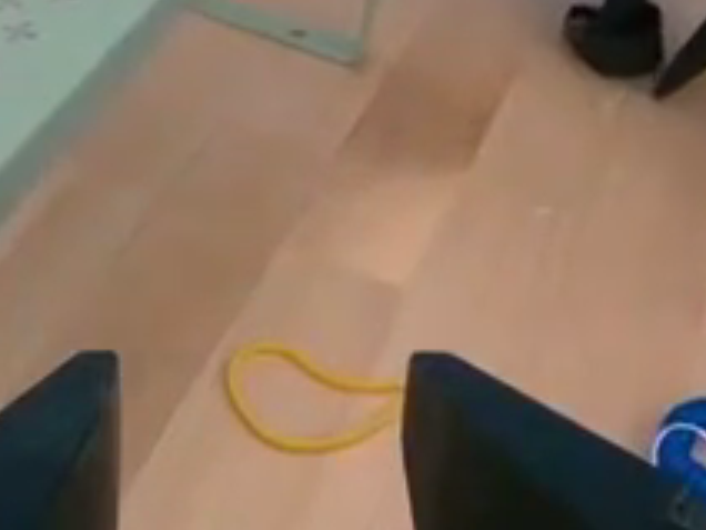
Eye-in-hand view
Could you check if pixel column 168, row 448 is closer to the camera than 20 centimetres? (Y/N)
N
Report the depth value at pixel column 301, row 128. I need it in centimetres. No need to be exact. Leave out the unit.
43
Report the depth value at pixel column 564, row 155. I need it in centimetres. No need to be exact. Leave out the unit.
44
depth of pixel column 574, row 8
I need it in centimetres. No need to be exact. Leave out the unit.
50
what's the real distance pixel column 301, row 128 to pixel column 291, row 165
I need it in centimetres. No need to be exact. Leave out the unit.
2
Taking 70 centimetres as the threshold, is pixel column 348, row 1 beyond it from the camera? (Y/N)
N
